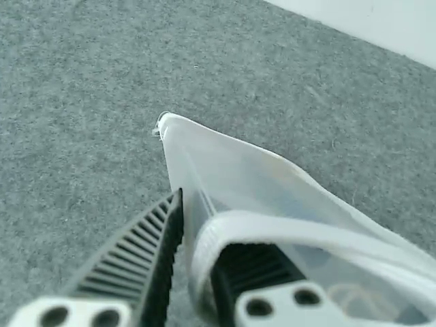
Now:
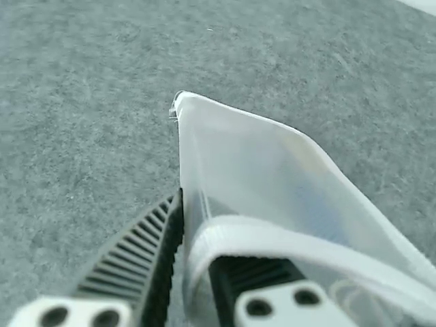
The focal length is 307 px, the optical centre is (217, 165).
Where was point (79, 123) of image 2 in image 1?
[74, 151]
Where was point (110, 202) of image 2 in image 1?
[102, 224]
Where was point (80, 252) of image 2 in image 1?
[72, 271]
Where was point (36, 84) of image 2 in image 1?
[36, 115]
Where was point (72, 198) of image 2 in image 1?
[66, 221]
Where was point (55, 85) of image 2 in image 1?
[54, 116]
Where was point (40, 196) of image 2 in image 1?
[36, 219]
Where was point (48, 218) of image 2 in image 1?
[44, 239]
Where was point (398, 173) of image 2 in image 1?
[368, 193]
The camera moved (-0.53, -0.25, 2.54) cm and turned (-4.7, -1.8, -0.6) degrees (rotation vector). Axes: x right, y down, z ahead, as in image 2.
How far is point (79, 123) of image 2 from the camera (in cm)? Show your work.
In image 1: (74, 151)
Lens distortion: small
With the camera's turn undone = (74, 151) rotated by (4.7, 1.8, 0.6) degrees = (85, 125)
Shift in x = 85 − 79 = 6 px, too small to triangulate
Estimated depth ≈ 27.2 cm
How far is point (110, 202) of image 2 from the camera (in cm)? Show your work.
In image 1: (102, 224)
Lens distortion: small
With the camera's turn undone = (102, 224) rotated by (4.7, 1.8, 0.6) degrees = (114, 197)
Shift in y = 197 − 202 = -5 px, too small to triangulate
Estimated depth ≈ 25.4 cm
